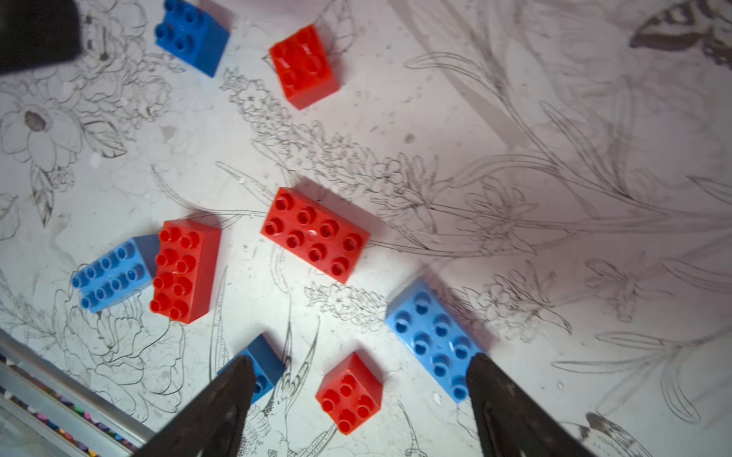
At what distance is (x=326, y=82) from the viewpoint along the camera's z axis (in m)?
0.155

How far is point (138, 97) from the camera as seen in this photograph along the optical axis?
0.640ft

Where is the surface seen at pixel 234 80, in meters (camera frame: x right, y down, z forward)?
(-0.089, -0.094, 0.182)

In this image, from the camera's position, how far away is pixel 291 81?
15.3 centimetres

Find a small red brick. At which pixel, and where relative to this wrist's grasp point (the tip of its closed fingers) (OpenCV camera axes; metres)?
(350,391), offset (-0.007, 0.050, 0.069)

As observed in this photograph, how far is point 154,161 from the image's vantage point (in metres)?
0.198

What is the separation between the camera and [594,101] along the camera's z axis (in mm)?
146

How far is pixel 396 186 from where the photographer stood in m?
0.169

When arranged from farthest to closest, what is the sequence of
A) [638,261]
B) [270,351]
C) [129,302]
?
[129,302], [270,351], [638,261]

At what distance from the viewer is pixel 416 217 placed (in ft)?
0.552

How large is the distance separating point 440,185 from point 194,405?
0.496 ft

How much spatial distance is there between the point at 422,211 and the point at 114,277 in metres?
0.229

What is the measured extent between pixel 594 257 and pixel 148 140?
1.035ft

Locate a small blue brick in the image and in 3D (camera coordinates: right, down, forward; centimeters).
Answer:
(264, 362), at (-6.7, 9.1, 18.0)

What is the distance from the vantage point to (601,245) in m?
0.151

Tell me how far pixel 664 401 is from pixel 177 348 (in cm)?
33.4

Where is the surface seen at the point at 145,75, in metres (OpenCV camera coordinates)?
(-0.162, -0.104, 0.193)

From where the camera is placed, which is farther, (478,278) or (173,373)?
(173,373)

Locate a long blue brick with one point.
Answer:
(436, 340)

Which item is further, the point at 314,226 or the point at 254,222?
the point at 254,222
